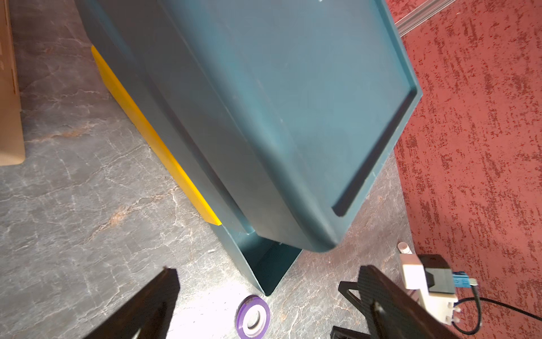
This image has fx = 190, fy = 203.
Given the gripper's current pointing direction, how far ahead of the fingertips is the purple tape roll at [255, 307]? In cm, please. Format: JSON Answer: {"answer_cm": 10.7}
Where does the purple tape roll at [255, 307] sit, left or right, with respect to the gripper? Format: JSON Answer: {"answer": "left"}
